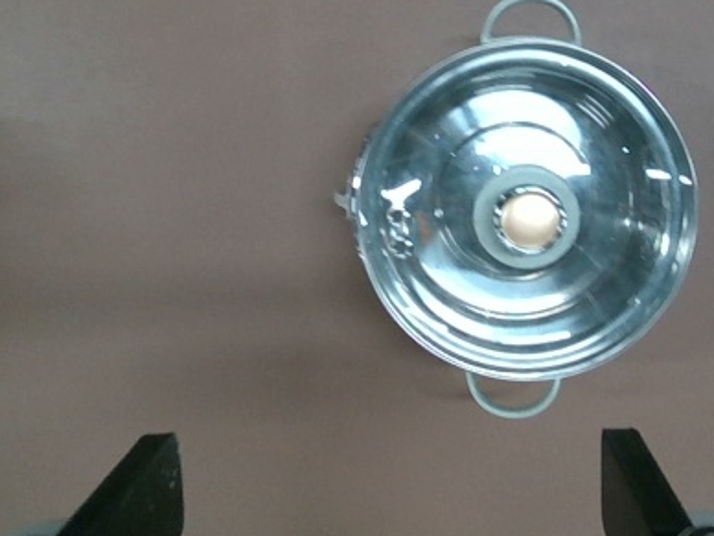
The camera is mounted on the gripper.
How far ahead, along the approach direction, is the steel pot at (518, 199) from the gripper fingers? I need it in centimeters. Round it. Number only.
29

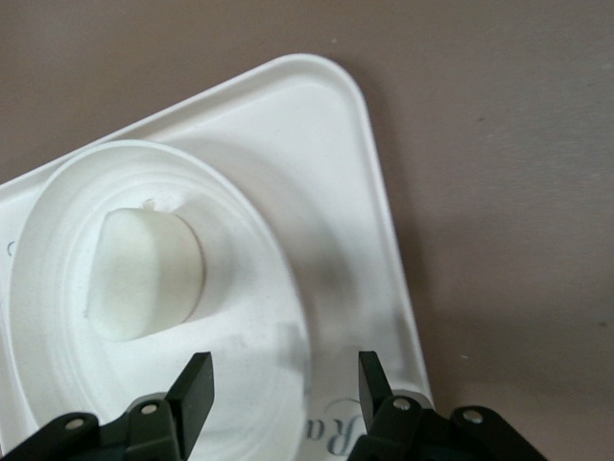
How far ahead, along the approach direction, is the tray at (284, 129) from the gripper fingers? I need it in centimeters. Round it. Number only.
2

